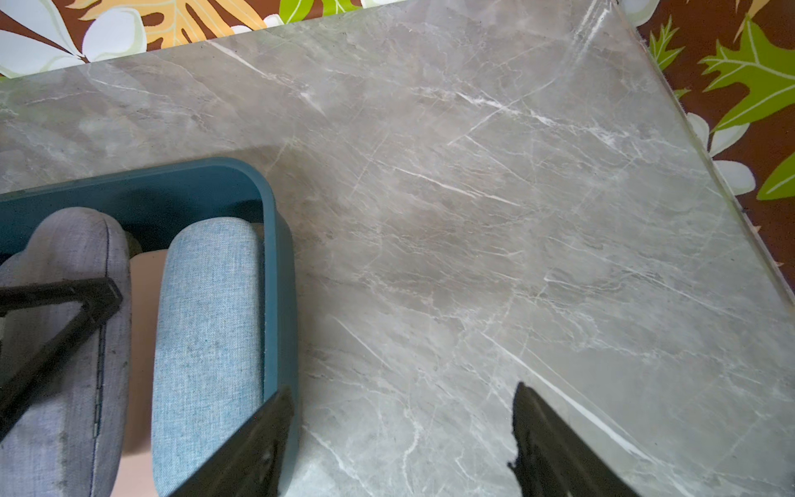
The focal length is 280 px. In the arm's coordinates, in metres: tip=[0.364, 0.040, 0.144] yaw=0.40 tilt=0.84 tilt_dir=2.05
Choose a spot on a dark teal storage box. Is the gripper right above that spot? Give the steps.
Dark teal storage box: pixel (155, 201)
Going straight down, the gripper lands at: (411, 383)
Offset right in the image ≈ -0.207 m
Offset up in the image ≈ 0.129 m
Image right, in the arm's axes = (cos(yaw), sin(yaw)) = (cos(0.40), sin(0.40)) = (0.921, 0.389)
Image up, in the arm's axes = (-sin(yaw), cos(yaw)) = (-0.389, 0.921)
Move = offset right * image right + offset up * image up = -0.207 * (0.921, 0.389) + 0.129 * (-0.389, 0.921) = (-0.241, 0.038) m
New position = tip + move = (0.364, 0.040) + (-0.241, 0.038) = (0.123, 0.078) m
Length of the move = sqrt((-0.241)^2 + 0.038^2) = 0.244 m
Lined up (within 0.02 m)? 0.244 >= 0.02, so no
